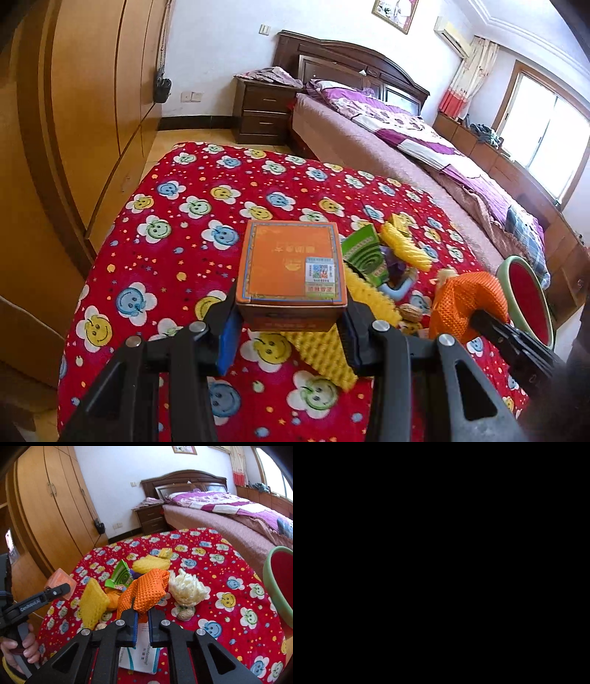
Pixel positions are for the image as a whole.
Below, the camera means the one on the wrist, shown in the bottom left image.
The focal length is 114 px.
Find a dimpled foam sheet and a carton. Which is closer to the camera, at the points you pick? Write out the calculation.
Dimpled foam sheet: pixel (144, 590), depth ≈ 10.7 cm
Carton: pixel (120, 577), depth ≈ 24.3 cm
Compare the depths: 10.7 < 24.3
Closer to the camera: dimpled foam sheet
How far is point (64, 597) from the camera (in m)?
0.16
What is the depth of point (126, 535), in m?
2.05
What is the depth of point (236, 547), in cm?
49.8
